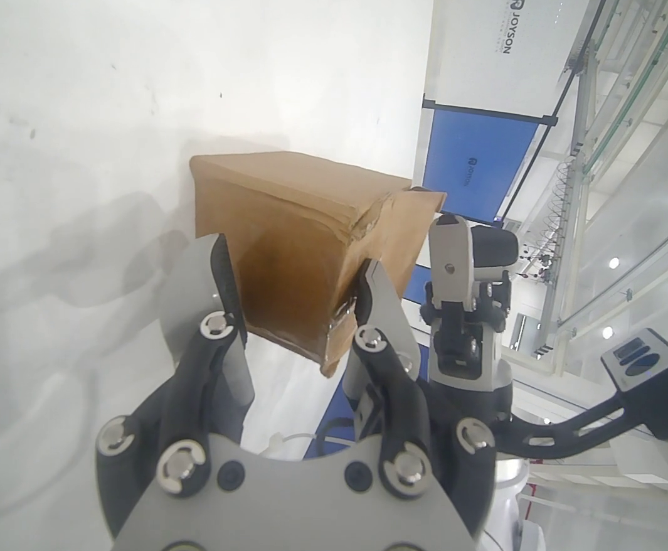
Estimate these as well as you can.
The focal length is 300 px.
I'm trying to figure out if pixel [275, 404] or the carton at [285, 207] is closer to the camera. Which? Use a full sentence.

Looking at pixel [275, 404] and the carton at [285, 207], the camera sits closer to the carton at [285, 207].

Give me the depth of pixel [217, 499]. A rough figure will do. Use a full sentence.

From the viewpoint of this photo, pixel [217, 499] is 2 inches away.

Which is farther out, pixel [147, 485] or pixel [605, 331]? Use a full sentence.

Of the pair pixel [147, 485] and pixel [605, 331], the one farther out is pixel [605, 331].

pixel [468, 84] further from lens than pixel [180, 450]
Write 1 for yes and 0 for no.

1

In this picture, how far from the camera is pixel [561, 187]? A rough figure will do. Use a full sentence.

Pixel [561, 187] is at a depth of 210 inches.

